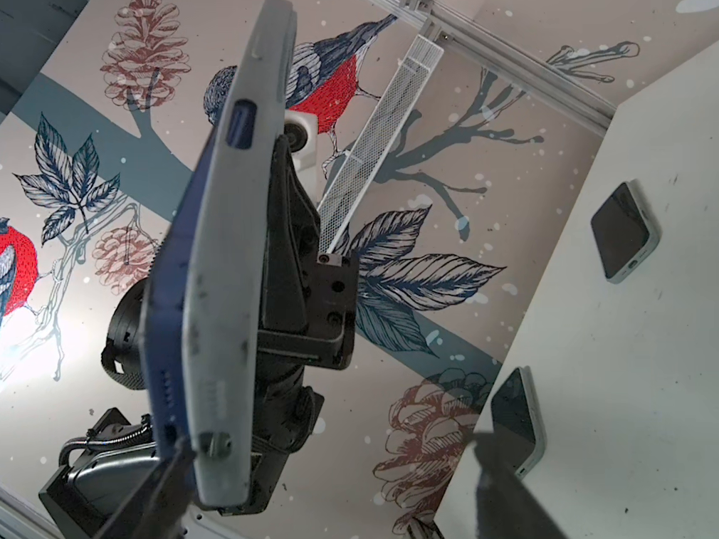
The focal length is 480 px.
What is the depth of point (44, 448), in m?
0.750
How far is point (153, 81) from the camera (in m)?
0.879
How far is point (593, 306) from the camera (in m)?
0.593
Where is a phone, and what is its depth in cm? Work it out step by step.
Location: (623, 231)
Edge pixels: (597, 245), (649, 217)
Size in the image = √((649 - 597)² + (245 - 217)²) = 59 px
Actual size ≈ 7.2 cm
Distance = focal length × actual size / size in the image = 480 × 7.2 / 59 = 58.6 cm
